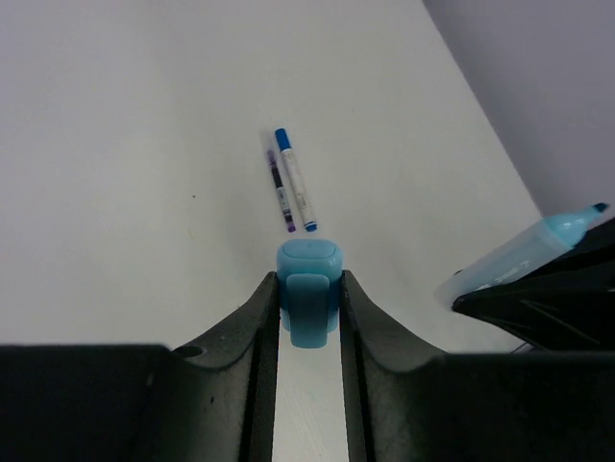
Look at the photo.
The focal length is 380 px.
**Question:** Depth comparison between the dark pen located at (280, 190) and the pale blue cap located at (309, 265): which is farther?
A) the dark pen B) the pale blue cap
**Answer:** A

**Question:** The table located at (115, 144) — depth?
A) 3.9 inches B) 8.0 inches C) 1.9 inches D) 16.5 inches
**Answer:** D

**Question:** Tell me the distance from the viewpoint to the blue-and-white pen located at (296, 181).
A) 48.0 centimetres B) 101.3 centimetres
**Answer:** A

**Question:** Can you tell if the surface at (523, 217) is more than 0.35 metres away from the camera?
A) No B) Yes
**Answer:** B

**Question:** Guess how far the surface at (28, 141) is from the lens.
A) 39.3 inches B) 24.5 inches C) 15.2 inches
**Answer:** C

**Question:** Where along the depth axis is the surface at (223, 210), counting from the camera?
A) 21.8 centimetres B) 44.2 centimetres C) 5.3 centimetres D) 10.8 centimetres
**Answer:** B

